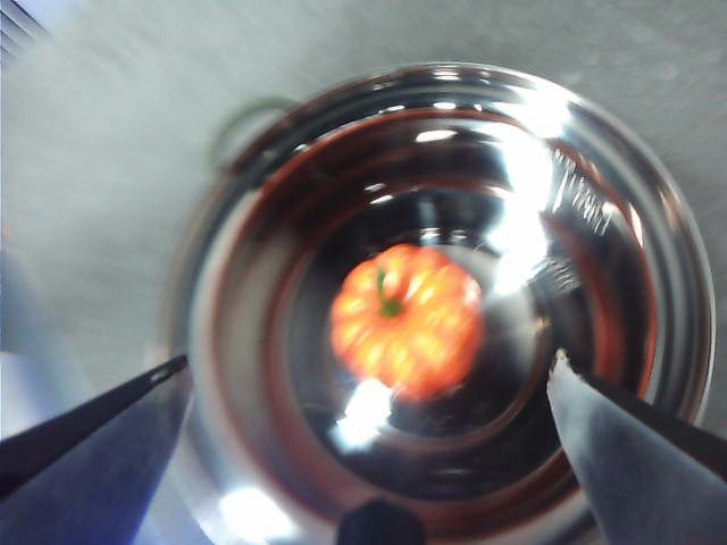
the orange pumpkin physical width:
76 mm
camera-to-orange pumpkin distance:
249 mm
